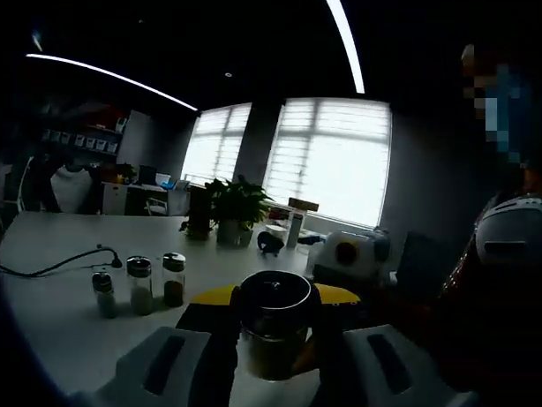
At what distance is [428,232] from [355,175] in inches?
48.23

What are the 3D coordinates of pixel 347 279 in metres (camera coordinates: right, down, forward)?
(0.083, 0.083, 0.178)

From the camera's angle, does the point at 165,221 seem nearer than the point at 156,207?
Yes

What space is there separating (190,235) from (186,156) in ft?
11.91

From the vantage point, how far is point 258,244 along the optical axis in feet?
3.26

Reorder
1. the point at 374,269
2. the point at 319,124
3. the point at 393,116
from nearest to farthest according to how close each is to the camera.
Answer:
1. the point at 374,269
2. the point at 393,116
3. the point at 319,124

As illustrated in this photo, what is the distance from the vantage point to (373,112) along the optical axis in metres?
2.08

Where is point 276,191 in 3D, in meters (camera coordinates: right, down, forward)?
(0.085, -0.184, 2.763)

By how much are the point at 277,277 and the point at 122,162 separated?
5177 mm

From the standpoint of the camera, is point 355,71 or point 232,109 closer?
point 355,71

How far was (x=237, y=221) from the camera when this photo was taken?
962 millimetres

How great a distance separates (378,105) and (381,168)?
94.0 centimetres

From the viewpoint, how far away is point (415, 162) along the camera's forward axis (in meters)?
1.71

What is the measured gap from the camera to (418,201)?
1.68 m

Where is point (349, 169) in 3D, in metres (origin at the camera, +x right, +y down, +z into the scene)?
(1.027, -0.457, 2.267)

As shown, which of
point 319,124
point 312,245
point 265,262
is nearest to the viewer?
point 265,262

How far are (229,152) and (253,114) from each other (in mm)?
832

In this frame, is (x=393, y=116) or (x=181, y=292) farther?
(x=393, y=116)

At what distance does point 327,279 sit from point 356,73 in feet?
7.08

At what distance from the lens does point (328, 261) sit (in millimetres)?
196

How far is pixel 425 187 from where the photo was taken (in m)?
1.62

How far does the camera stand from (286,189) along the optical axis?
8.813ft

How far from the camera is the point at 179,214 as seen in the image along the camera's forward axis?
171.7cm
